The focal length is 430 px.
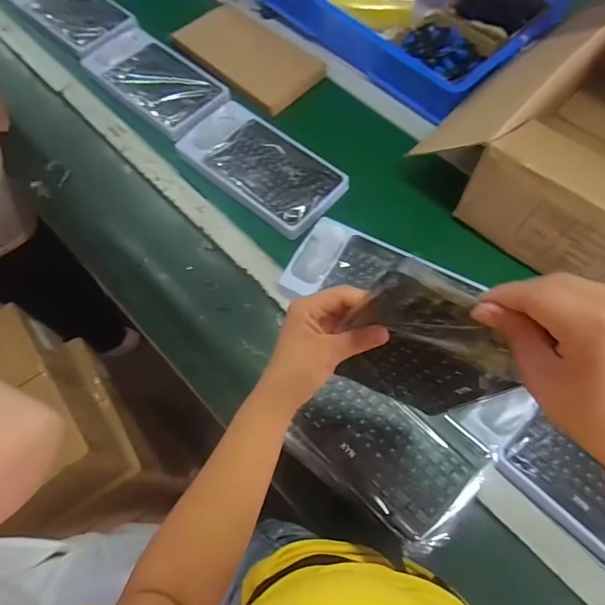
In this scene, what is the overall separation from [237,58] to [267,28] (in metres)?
0.12

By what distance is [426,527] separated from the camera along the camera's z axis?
0.49 meters

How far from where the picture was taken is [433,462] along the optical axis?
0.52m

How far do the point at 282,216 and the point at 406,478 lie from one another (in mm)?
519

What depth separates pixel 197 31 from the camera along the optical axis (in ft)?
3.58

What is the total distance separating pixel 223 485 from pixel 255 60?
3.258ft

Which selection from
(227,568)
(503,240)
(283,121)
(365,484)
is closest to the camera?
(227,568)

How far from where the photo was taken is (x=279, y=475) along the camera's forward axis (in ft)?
1.98

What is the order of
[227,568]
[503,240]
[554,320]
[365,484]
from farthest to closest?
[503,240]
[365,484]
[227,568]
[554,320]

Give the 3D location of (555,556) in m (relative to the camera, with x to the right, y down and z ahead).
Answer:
(0.342, 0.344, 0.553)

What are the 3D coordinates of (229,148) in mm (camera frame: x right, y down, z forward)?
(-151, -315, 904)

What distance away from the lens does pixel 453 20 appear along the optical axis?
3.301 ft

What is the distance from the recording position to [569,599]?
535 millimetres

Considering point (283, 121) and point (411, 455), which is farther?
point (283, 121)

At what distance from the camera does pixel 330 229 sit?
30.97 inches

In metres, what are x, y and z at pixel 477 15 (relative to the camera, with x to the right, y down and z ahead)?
(0.407, -0.666, 1.049)

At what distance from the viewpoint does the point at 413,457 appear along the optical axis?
20.71 inches

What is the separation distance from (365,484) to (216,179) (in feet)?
2.10

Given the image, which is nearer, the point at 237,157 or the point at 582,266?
the point at 582,266

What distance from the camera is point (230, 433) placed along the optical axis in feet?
1.15

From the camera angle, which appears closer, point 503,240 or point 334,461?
point 334,461

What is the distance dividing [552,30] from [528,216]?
0.50m

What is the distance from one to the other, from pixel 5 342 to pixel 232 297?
0.44 metres
